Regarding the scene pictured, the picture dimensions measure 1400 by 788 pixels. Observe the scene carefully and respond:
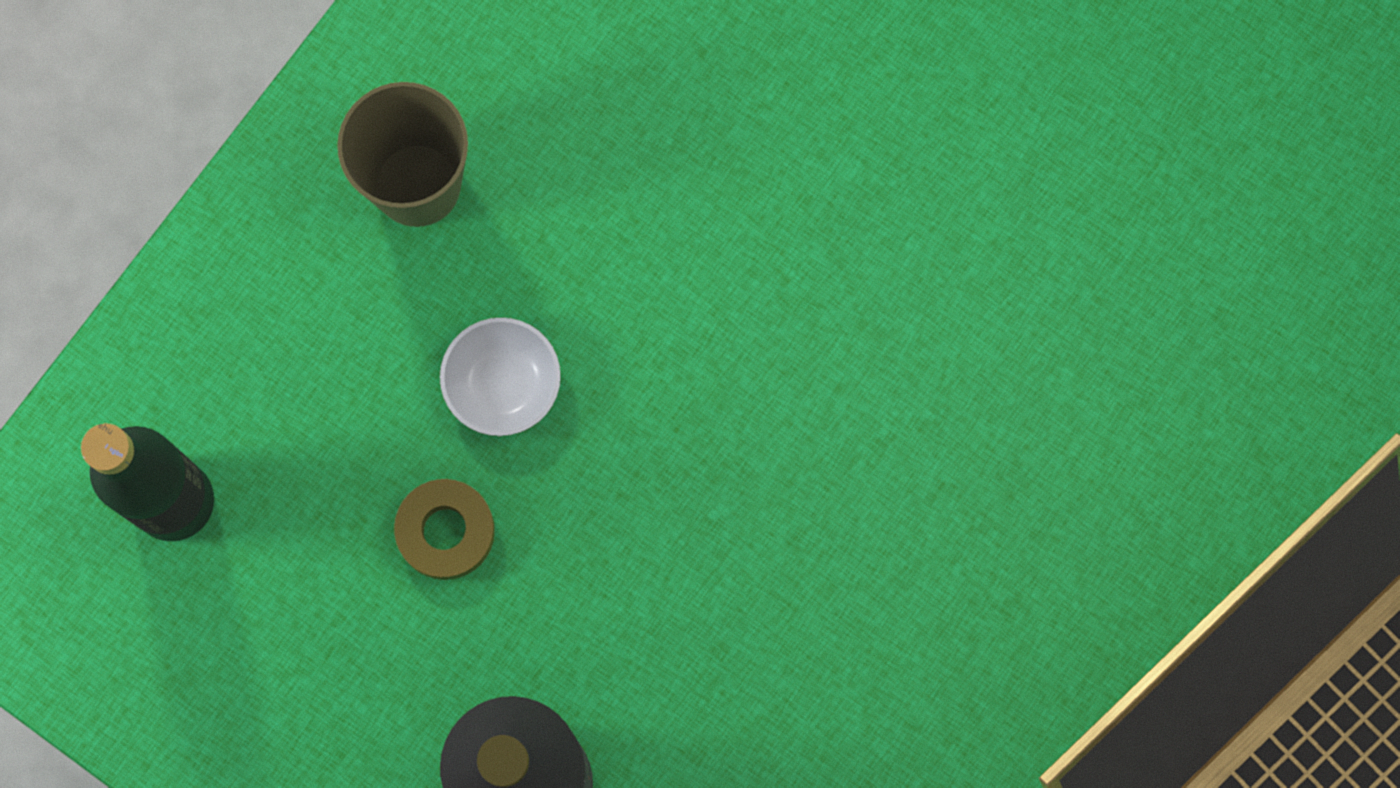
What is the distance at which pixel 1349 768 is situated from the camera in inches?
73.70

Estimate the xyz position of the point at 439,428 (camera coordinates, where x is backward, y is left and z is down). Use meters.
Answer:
(-1.925, 0.189, 0.025)

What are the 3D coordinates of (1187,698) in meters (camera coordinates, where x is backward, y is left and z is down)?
(-1.757, -0.323, 0.202)

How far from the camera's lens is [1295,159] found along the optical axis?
1.968 metres

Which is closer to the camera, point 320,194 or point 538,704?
point 538,704

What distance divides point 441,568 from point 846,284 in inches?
14.23

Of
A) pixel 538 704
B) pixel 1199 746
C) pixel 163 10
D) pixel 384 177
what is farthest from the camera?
pixel 163 10

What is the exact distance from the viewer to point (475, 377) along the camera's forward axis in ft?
6.324

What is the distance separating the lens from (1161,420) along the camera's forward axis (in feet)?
6.332

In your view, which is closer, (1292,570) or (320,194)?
(1292,570)

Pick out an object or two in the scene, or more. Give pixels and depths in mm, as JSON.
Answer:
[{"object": "bottle", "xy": [148, 481], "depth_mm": 1747}]

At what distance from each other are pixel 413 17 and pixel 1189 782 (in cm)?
79.7

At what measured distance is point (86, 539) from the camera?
1907 millimetres

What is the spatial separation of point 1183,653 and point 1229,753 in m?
0.202

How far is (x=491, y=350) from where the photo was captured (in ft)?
6.333

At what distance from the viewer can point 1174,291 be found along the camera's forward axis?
6.391 ft

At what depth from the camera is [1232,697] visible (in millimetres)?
1815

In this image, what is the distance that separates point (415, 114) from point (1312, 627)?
2.393ft
